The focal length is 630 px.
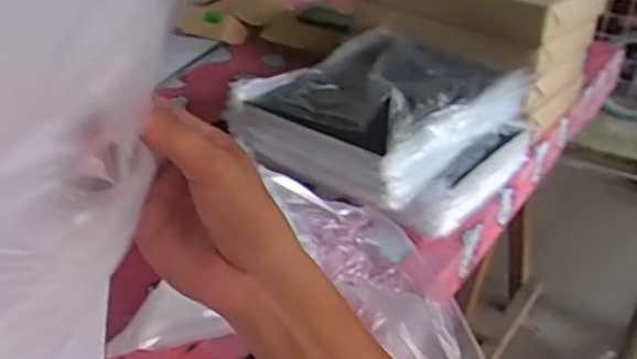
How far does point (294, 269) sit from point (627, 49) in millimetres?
2101

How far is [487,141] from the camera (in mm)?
984

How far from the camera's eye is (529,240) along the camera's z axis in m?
1.848

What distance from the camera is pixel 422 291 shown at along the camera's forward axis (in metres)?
0.812

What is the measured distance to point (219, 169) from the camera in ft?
1.034

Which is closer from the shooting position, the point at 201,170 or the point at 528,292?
the point at 201,170

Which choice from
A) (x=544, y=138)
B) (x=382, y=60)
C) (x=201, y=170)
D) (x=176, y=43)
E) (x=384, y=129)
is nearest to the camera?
(x=201, y=170)

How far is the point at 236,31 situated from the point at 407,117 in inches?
32.06

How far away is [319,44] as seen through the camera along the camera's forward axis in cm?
139.4

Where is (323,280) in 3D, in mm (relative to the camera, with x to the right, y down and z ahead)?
(3, 55, 344)

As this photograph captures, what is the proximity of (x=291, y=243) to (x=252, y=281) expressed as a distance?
0.097 feet

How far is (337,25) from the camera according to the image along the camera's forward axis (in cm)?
144.2

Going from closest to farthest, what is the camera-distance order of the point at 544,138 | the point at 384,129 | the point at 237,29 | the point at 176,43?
the point at 384,129 → the point at 544,138 → the point at 176,43 → the point at 237,29

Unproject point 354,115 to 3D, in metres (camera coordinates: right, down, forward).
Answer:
(0.052, -0.093, 0.906)

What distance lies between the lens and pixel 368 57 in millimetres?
1081

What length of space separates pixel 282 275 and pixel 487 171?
0.712 m

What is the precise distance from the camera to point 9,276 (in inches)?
9.14

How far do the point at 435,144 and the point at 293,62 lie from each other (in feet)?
2.095

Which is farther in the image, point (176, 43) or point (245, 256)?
point (176, 43)

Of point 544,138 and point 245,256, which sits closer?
point 245,256

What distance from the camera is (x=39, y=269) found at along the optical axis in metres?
0.240

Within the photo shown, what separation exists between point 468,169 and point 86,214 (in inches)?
29.39

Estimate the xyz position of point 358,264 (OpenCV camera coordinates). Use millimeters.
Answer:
(51, 109, 801)
